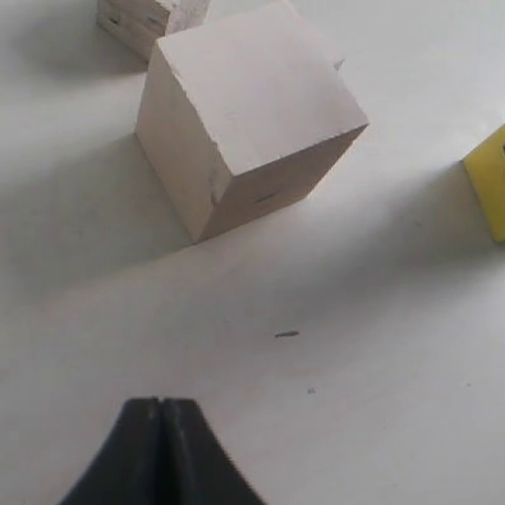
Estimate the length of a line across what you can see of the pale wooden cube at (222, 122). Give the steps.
Actual size ≈ 10.9 cm
Edges: (150, 159), (332, 66)
Apparent size = √((332 − 150)² + (159 − 66)²) = 204 px
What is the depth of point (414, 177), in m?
0.398
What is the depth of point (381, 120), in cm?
40.8
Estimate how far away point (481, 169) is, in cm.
39.3
